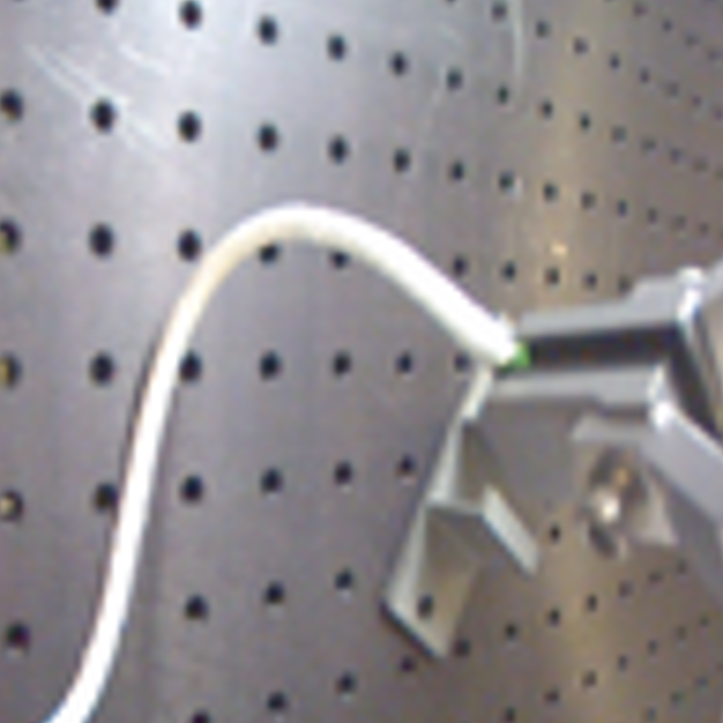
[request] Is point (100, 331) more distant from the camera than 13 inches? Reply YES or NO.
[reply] NO
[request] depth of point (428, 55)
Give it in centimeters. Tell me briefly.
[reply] Point (428, 55) appears at a camera distance of 26 centimeters.
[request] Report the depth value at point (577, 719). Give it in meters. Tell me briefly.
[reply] The camera is separated from point (577, 719) by 0.30 meters.
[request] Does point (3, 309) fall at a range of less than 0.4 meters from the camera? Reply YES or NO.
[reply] YES
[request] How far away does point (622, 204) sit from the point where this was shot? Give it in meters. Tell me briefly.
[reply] The distance from the camera to point (622, 204) is 0.33 meters.
